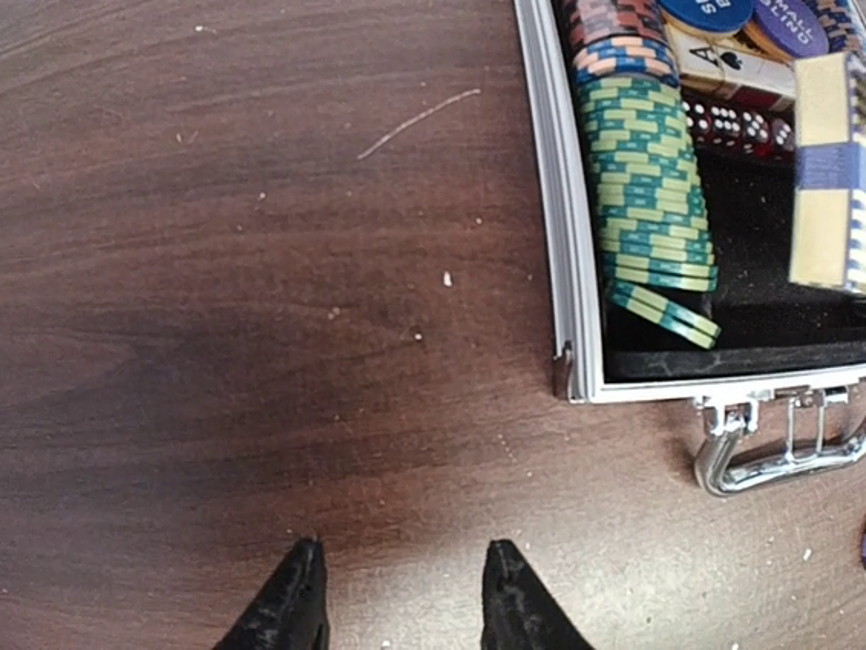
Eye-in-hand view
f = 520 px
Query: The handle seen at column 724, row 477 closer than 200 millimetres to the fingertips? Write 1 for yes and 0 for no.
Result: 1
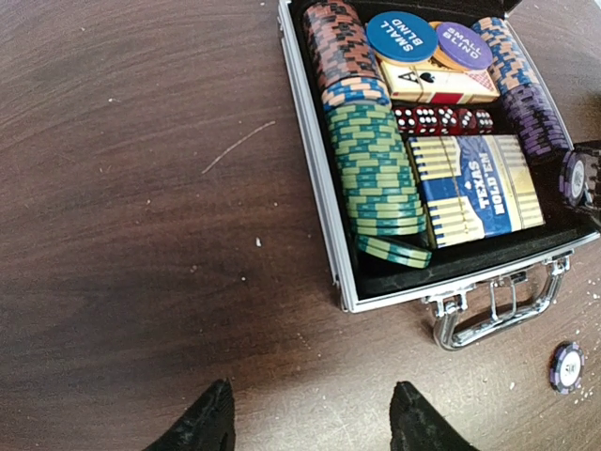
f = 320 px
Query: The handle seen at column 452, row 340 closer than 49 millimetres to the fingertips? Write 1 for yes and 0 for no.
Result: 0
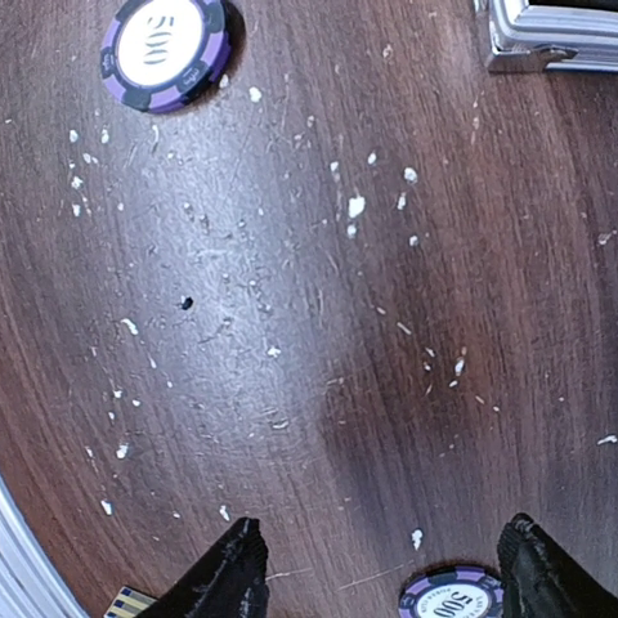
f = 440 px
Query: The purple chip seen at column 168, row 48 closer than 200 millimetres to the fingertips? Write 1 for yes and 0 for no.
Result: 1
